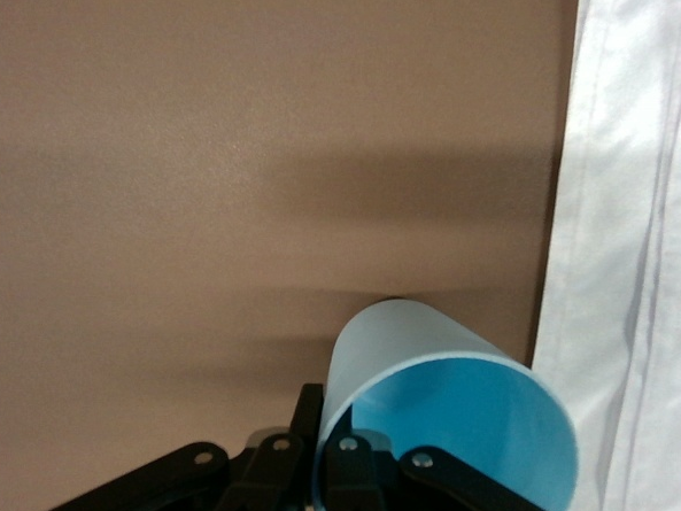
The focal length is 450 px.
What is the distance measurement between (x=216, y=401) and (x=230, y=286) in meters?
0.06

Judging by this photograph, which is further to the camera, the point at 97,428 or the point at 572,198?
the point at 97,428

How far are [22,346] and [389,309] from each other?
0.558 ft

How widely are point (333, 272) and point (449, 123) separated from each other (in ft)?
0.27

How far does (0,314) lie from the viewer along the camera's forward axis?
0.674 ft

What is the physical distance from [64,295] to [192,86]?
0.11m

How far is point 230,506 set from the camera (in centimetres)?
8.7

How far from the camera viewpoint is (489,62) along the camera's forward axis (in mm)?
181

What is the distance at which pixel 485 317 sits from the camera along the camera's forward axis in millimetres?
201

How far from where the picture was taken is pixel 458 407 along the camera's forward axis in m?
0.19

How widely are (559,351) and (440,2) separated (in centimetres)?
16.0

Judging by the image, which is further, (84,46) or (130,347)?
(130,347)

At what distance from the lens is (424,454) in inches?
4.36

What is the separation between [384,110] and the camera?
0.610ft

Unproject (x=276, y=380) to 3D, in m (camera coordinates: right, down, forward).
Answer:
(-0.030, 0.058, 0.208)

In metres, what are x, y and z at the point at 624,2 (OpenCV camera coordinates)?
(0.114, -0.101, 0.173)

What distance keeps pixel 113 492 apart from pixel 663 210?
0.728 feet

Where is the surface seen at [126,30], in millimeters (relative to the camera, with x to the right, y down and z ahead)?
(-87, -92, 183)

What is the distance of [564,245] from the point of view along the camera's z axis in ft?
0.63

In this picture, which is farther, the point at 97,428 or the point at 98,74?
the point at 97,428

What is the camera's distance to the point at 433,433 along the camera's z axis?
18.9 cm
